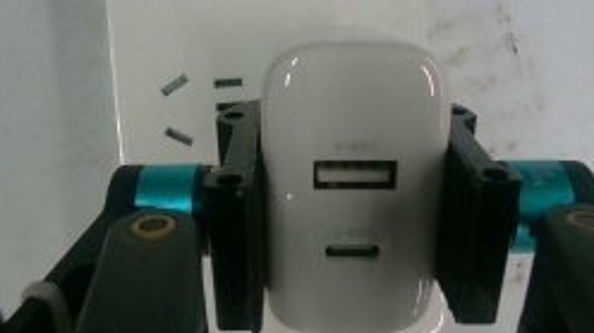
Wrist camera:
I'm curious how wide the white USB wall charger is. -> About 3.2 cm.
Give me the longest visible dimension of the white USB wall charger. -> About 5.7 cm.
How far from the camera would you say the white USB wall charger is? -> About 9.3 cm.
